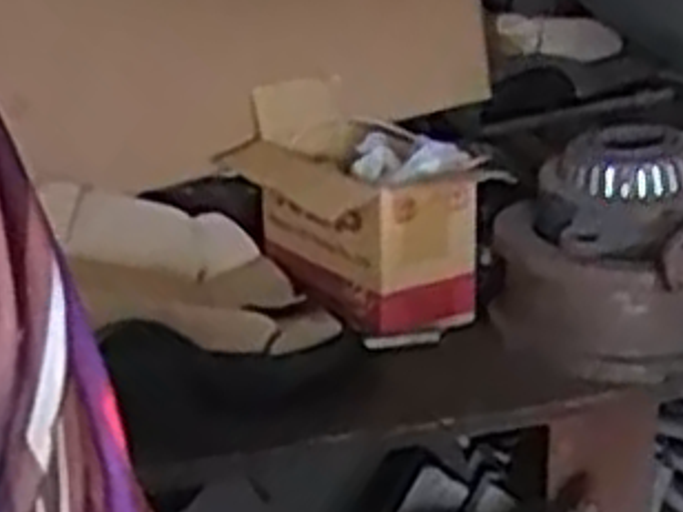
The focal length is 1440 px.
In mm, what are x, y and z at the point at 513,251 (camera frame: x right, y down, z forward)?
(149, -4, 1250)

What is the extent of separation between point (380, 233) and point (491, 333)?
0.444 ft

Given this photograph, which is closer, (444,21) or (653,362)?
(653,362)

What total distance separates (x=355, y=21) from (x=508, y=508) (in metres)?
0.52

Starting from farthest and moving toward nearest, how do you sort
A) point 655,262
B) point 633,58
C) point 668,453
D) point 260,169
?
point 633,58, point 668,453, point 260,169, point 655,262

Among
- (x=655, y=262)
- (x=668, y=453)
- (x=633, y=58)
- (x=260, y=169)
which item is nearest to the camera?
(x=655, y=262)

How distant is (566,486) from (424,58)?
0.46 meters

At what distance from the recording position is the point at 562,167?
49.20 inches

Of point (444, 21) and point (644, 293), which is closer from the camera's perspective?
point (644, 293)

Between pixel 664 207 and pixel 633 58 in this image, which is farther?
pixel 633 58

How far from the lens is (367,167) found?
1.30 meters

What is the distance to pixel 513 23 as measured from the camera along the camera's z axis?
1.88 metres

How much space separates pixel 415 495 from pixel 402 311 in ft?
0.96

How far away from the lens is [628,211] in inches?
47.28

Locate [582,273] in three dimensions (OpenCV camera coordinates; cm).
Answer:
(20.1, 1.5, 119.6)

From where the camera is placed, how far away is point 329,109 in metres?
1.42

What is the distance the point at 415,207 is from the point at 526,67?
2.267ft

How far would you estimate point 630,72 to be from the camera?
1818 millimetres

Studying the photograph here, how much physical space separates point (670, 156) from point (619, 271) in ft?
0.37

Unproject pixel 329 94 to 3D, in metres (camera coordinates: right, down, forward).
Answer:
(-0.012, -0.161, 1.435)

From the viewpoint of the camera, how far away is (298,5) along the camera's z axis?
4.944 feet

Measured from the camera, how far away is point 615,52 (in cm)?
184.1

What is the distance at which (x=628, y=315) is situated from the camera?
3.871 feet
